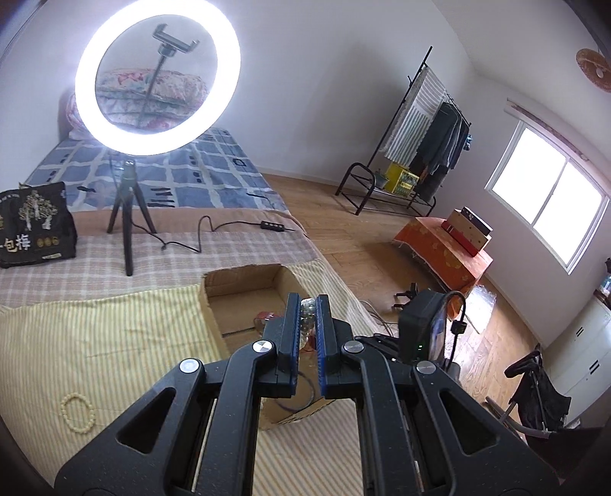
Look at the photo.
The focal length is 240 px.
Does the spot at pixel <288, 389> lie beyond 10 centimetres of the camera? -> no
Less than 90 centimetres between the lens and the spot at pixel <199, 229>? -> yes
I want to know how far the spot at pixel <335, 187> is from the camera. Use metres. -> Around 2.307 metres.
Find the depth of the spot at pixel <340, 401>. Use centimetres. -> 31.8 centimetres or so.
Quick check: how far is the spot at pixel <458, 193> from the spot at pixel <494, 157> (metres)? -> About 0.794 metres.
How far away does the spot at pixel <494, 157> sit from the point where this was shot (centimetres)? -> Around 228.1 centimetres.
